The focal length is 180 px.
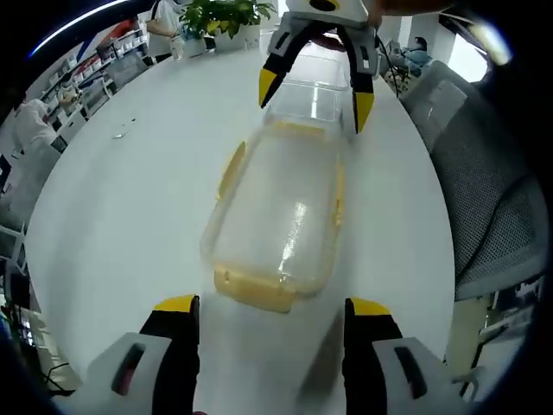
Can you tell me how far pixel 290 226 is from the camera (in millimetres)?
161

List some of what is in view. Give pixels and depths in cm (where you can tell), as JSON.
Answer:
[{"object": "small scrap", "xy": [121, 134]}, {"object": "white table", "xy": [130, 215], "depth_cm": 17.3}, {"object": "potted plant", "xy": [220, 17]}, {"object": "grey mesh chair", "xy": [492, 199]}, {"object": "clear plastic container", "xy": [281, 215]}]

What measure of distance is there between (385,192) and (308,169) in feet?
0.300

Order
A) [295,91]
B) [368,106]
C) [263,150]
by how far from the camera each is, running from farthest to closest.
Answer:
1. [295,91]
2. [263,150]
3. [368,106]

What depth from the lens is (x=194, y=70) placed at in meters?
0.404

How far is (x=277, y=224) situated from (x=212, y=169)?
0.331 feet

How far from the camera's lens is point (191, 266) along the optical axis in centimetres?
14.7

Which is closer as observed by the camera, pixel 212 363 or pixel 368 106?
pixel 212 363

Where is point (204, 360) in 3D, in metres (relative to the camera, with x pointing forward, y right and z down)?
(0.108, -0.059, 0.123)

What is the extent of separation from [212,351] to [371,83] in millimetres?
292

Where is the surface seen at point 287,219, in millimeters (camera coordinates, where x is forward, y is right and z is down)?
(164, 12, 5)

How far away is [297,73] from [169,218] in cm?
39.5

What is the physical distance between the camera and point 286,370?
106 millimetres

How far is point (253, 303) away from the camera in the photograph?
12.9 centimetres

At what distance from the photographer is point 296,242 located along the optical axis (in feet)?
0.507

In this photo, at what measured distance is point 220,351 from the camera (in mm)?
113

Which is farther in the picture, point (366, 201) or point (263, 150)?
point (263, 150)

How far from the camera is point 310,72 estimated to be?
1.102 ft
